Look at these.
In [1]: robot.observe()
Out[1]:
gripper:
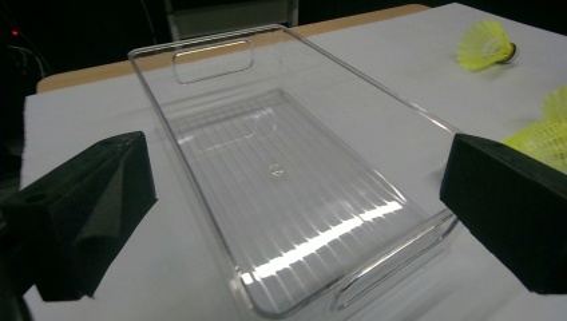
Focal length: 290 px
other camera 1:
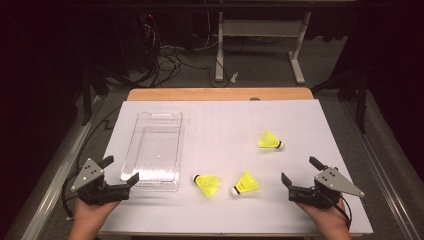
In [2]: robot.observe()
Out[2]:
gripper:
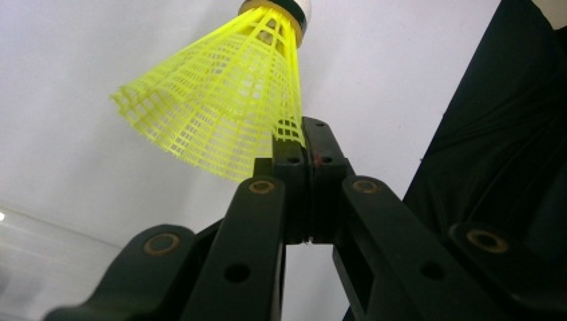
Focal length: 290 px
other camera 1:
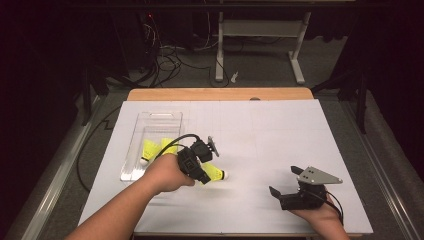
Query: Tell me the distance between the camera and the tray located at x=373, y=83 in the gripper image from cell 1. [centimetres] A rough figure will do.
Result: Roughly 22cm
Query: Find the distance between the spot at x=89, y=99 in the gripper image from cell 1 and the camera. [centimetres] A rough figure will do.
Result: Roughly 34cm
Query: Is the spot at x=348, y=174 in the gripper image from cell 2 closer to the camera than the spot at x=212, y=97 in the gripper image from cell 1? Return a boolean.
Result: True
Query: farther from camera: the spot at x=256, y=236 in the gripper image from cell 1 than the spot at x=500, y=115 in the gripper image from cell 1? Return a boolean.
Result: False
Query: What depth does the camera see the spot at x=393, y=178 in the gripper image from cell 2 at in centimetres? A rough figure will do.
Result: Roughly 21cm
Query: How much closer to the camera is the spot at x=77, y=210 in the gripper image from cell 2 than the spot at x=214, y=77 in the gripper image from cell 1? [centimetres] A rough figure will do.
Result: 15cm
